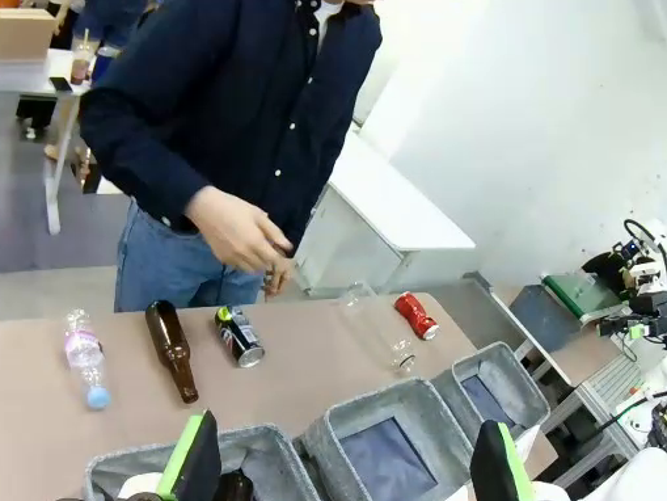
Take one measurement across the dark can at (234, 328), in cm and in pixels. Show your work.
Real span ≈ 10.4 cm
Edge pixels: (223, 306), (253, 364)
Span in the image = √((253 - 223)² + (364 - 306)²) = 65 px
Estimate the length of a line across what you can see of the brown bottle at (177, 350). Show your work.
Real span ≈ 4.7 cm
Edge pixels: (158, 357), (189, 346)
Span in the image = √((189 - 158)² + (357 - 346)²) = 33 px
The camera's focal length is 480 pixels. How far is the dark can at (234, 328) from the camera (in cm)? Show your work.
Distance from the camera = focal length · real span / span in the image = 480 · 10.4 / 65 = 76.8 cm
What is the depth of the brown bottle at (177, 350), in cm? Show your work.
Distance from the camera = focal length · real span / span in the image = 480 · 4.7 / 33 = 68.4 cm
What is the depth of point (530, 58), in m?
2.200
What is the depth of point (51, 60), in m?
1.439
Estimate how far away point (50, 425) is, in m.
0.522
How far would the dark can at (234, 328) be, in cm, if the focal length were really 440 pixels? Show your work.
Distance from the camera = focal length · real span / span in the image = 440 · 10.4 / 65 = 70.4 cm
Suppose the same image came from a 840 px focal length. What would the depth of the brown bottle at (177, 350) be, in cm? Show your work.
Distance from the camera = focal length · real span / span in the image = 840 · 4.7 / 33 = 119.6 cm
